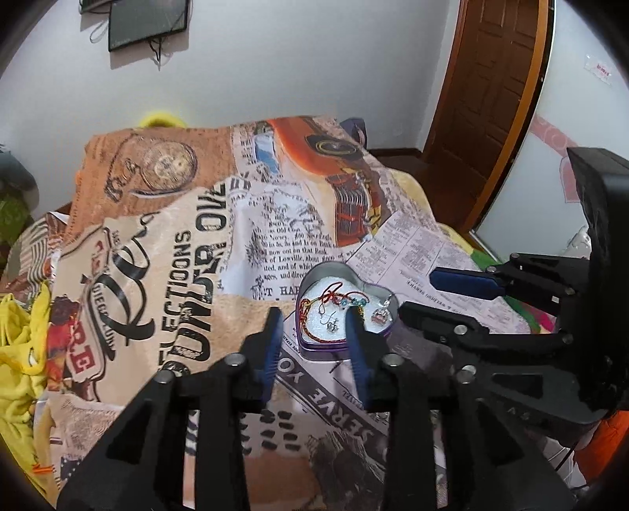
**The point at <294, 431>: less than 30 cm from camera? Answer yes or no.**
Yes

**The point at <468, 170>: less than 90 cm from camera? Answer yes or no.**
No

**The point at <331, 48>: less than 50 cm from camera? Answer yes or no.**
No

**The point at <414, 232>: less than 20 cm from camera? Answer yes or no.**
No

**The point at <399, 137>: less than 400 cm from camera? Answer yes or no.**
Yes

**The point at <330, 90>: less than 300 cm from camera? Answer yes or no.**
Yes

